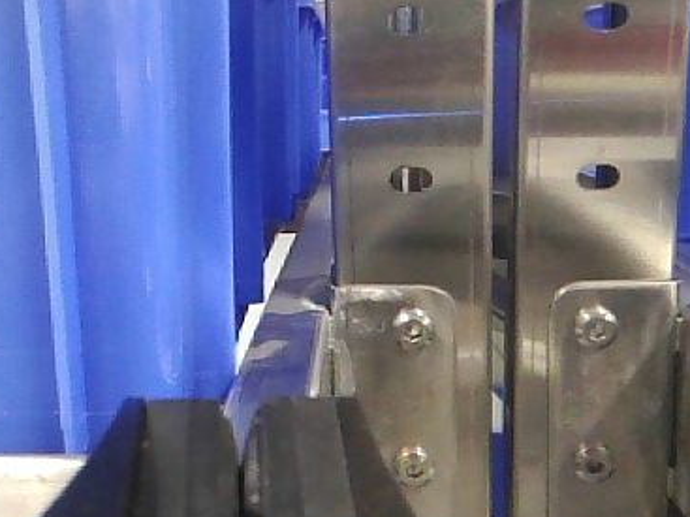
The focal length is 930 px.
I want to know how far pixel (241, 416) is from the camera.
Options: 17.1 inches | 4.2 inches | 8.5 inches | 2.1 inches
8.5 inches
Which is the closer of the two, pixel (282, 502) or pixel (580, 476)?
Options: pixel (580, 476) | pixel (282, 502)
pixel (282, 502)
Quick one: depth of pixel (61, 57)?
Options: 8.2 inches | 5.7 inches
8.2 inches
